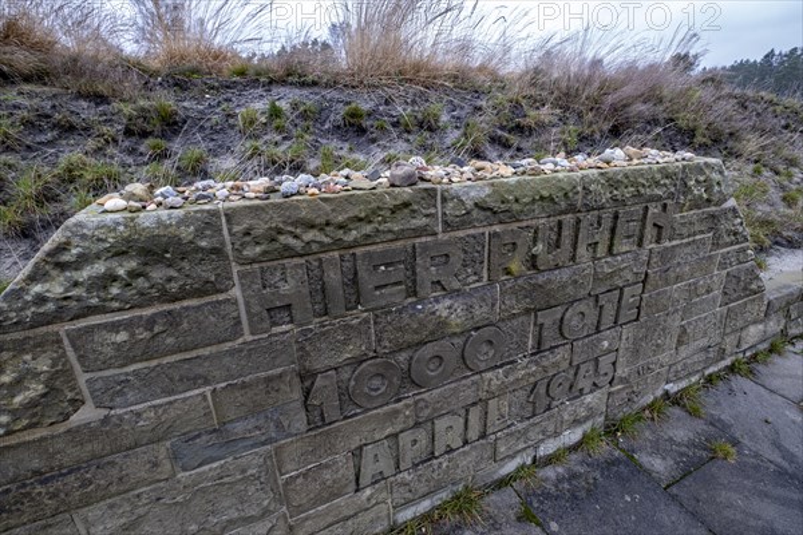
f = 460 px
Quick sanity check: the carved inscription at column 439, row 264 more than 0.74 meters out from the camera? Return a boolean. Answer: true
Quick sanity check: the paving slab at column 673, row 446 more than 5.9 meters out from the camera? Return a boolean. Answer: false
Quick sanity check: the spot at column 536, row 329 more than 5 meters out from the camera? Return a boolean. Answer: false
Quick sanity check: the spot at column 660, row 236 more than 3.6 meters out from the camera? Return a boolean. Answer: false
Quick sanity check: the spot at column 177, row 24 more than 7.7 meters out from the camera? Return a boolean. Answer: false
